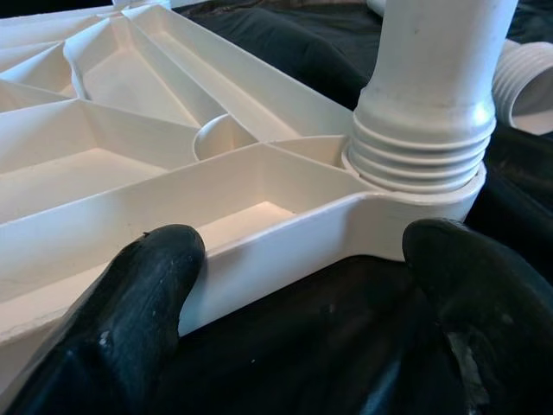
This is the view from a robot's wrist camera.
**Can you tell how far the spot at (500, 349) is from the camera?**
6.2 cm

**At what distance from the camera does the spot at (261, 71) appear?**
21.7 cm

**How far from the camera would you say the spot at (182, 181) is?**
12.8 cm

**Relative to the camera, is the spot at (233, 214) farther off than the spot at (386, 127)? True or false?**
true

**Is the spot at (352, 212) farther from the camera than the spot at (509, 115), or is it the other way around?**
the spot at (509, 115)

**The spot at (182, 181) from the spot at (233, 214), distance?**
2.9 cm

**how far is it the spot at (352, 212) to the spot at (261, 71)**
13.5 cm

